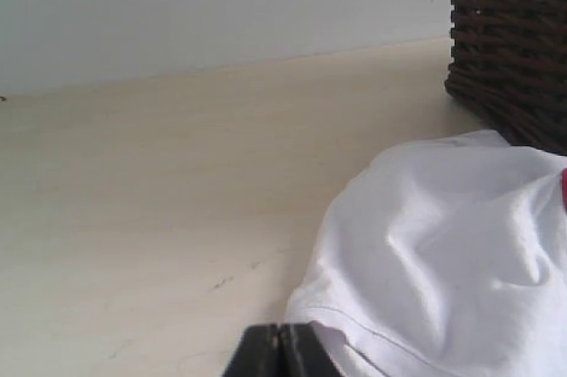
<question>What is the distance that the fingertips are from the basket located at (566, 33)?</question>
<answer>358 mm</answer>
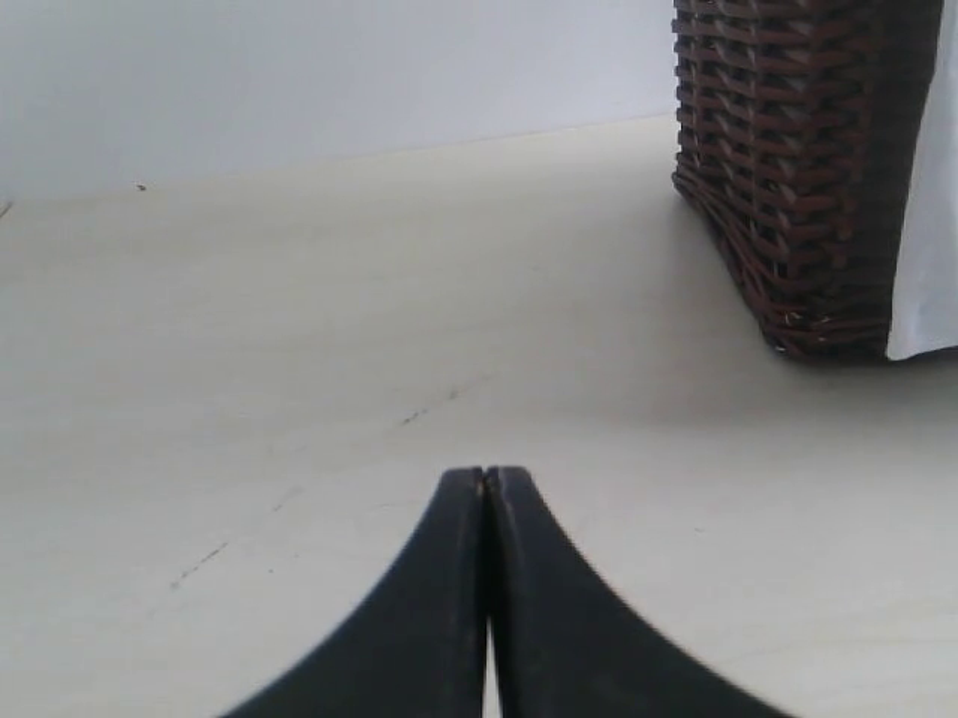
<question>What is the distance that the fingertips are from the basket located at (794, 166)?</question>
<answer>292 mm</answer>
